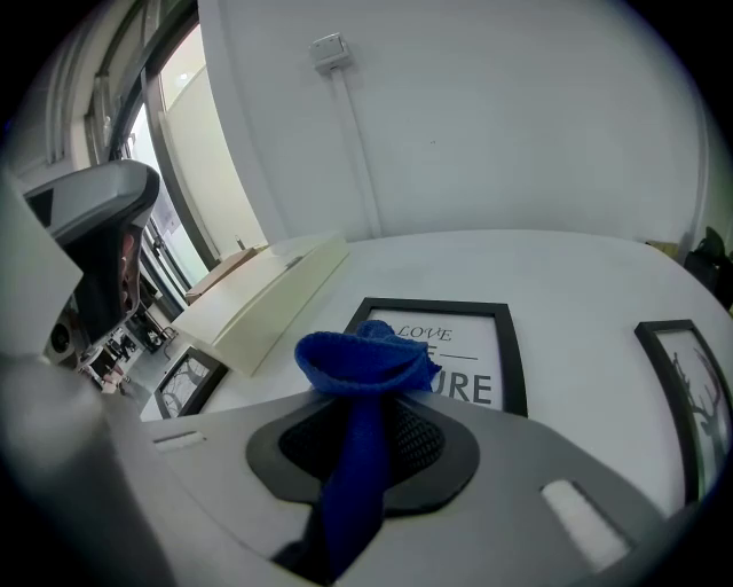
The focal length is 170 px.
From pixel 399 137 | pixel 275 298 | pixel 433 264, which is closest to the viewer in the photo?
pixel 275 298

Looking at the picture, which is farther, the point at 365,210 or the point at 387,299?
the point at 365,210

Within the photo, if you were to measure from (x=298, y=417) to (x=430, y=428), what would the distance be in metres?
0.06

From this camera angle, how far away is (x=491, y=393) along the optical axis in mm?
95

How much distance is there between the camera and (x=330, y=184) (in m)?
0.41

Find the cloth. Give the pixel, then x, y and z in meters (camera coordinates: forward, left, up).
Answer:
[364, 361], at (0.094, 0.001, -0.037)

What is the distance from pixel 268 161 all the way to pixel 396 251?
0.44 m

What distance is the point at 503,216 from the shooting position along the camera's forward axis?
14.16 inches

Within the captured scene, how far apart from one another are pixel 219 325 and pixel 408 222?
452mm

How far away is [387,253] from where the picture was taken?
0.34m

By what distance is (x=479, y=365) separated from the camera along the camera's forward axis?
11.5 cm

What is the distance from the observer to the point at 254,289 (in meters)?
0.20

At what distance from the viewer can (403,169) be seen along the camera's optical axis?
35.9 centimetres

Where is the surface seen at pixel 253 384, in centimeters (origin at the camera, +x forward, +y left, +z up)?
(15.4, 12.1, -9.4)

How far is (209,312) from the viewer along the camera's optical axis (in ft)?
0.64

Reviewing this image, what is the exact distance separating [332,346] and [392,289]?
160 millimetres

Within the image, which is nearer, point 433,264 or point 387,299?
point 387,299

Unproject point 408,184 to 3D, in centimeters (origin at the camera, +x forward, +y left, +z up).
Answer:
(37.8, -10.1, 27.8)
